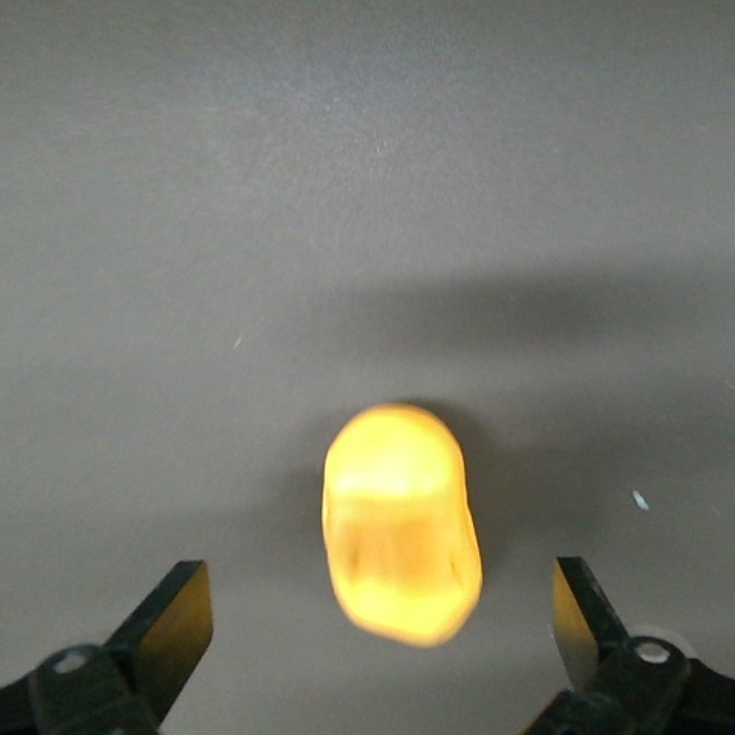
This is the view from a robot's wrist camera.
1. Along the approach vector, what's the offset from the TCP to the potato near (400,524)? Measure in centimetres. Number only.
4.2
